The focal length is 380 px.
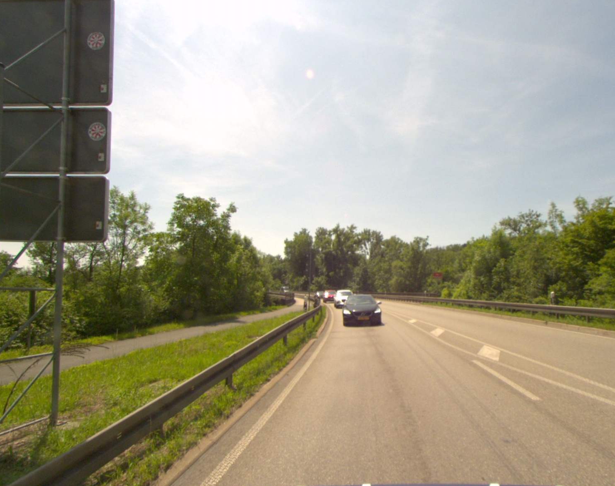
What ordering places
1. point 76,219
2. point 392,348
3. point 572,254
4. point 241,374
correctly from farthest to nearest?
1. point 572,254
2. point 392,348
3. point 241,374
4. point 76,219

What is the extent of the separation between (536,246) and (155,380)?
2212 cm

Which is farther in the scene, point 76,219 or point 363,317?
point 363,317

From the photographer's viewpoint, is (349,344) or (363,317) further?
(363,317)

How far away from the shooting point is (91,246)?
15.6 feet

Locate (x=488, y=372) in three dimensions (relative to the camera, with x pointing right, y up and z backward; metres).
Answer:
(3.64, -2.57, -6.84)

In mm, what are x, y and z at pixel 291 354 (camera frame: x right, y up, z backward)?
(-341, -2758, -9188)

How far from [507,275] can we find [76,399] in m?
24.6

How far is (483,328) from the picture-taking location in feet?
46.5

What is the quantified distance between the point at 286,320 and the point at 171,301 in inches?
218

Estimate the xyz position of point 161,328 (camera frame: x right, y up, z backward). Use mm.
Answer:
(-6780, -4177, -19097)

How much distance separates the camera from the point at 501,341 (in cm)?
1063

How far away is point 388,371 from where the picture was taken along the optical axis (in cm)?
742

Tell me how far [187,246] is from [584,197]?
85.8 feet

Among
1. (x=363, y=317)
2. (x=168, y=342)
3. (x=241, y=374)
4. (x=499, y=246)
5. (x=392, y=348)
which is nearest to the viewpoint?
(x=241, y=374)

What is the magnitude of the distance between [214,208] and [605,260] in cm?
2185

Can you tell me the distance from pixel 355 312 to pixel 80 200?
13345 mm

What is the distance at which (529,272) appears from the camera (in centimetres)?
2089

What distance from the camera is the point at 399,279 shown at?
6261cm

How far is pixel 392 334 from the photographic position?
1357 centimetres

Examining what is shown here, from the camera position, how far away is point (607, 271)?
15.3 meters

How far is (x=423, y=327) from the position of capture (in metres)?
15.7

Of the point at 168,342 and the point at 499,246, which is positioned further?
the point at 499,246
